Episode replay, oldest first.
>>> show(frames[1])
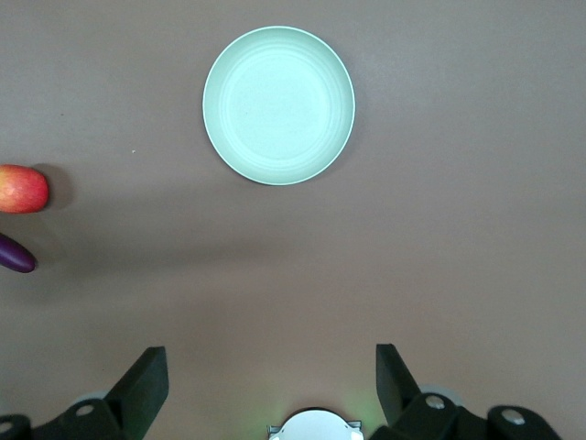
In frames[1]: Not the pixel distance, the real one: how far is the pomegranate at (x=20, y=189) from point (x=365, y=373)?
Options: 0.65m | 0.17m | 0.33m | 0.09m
0.65m
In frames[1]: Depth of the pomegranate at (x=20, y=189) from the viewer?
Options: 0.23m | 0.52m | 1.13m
0.52m
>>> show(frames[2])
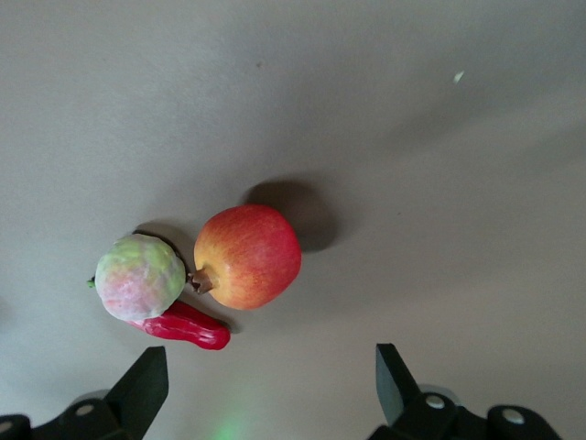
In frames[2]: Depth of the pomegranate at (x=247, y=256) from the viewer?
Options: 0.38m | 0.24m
0.24m
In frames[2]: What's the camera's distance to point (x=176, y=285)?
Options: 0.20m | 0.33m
0.33m
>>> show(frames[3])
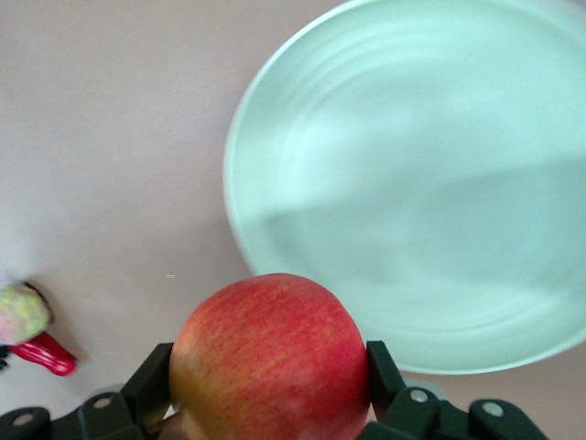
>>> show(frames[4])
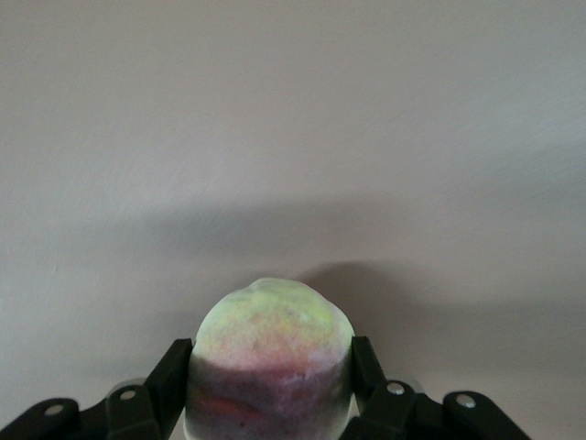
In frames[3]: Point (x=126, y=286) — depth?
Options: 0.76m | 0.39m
0.39m
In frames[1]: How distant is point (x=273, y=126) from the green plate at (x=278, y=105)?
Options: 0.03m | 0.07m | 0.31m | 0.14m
0.03m
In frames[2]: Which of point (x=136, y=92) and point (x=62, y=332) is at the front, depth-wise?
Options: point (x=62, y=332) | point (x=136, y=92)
point (x=136, y=92)
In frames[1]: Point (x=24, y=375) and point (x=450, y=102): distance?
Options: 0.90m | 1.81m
0.90m
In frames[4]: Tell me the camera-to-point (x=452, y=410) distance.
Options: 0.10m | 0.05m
0.10m
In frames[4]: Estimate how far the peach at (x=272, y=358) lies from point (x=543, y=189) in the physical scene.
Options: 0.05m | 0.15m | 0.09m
0.15m
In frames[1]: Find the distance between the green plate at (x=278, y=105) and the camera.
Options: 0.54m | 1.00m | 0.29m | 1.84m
0.54m
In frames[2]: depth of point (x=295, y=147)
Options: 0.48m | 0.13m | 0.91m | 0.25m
0.25m
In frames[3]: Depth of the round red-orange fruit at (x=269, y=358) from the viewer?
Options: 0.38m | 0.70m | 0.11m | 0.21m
0.11m
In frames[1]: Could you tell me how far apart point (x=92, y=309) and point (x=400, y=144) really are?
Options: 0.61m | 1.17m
0.61m
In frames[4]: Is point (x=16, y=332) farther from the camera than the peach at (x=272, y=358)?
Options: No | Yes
Yes
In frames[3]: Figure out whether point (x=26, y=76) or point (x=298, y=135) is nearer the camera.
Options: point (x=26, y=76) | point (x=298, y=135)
point (x=298, y=135)
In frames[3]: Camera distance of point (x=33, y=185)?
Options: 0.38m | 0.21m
0.38m
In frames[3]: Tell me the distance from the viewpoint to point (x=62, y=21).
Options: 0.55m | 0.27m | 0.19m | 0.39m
0.27m
